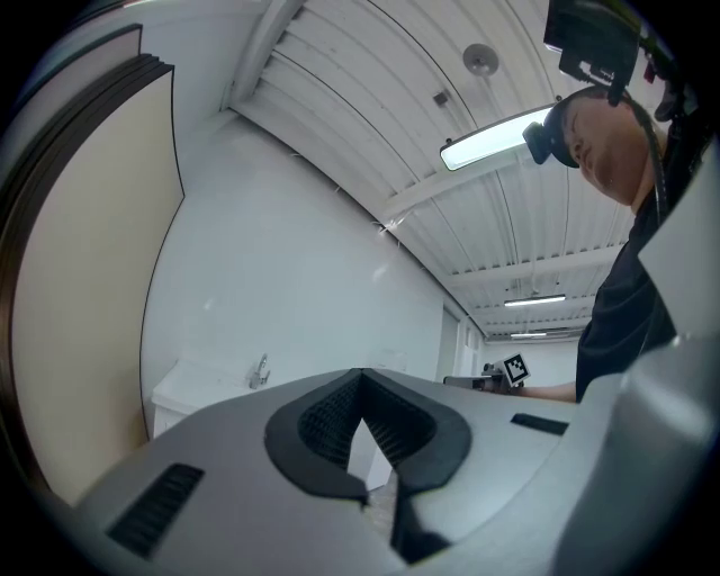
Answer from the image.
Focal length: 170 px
sensor-to-spot at x=303, y=287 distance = 1.38 meters
distance from camera to the spot at x=513, y=276 = 2.22 meters
camera range gap the spot at x=428, y=240 over the spot at x=322, y=280 = 0.89 meters
